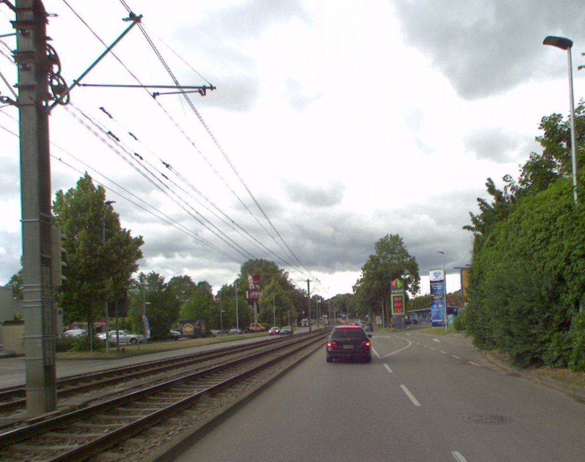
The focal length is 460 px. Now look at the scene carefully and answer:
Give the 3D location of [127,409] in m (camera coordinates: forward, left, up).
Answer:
(8.58, 3.06, -3.29)

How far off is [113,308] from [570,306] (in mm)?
30835

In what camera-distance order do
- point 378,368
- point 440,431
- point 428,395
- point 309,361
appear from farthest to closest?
1. point 309,361
2. point 378,368
3. point 428,395
4. point 440,431

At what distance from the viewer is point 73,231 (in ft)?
106

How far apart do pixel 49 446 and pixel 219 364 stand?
11805 mm

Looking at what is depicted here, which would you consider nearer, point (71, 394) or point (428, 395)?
point (428, 395)

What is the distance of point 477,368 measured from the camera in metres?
13.7

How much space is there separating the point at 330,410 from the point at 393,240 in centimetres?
7011

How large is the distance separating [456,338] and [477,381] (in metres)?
24.6

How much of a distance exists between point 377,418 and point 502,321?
7.67 metres

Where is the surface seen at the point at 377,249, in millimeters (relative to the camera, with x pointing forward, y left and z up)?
(76103, -14315, -3152)

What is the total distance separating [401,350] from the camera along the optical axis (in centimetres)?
2424

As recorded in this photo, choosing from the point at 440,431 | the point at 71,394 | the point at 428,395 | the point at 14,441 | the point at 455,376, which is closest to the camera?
the point at 440,431

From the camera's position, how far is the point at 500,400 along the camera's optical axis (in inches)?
315

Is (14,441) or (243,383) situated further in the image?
(243,383)

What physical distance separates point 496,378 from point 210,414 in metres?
7.92

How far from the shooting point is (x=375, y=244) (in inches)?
2988

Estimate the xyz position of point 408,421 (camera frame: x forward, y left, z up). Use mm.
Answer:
(6402, -1755, -2809)

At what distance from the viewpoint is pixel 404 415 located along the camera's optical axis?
6.82 meters

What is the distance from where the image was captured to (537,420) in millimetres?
6146

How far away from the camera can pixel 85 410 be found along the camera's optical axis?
7.83 m

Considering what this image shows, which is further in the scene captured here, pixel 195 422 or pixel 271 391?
pixel 271 391

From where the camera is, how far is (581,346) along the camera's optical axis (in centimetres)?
971
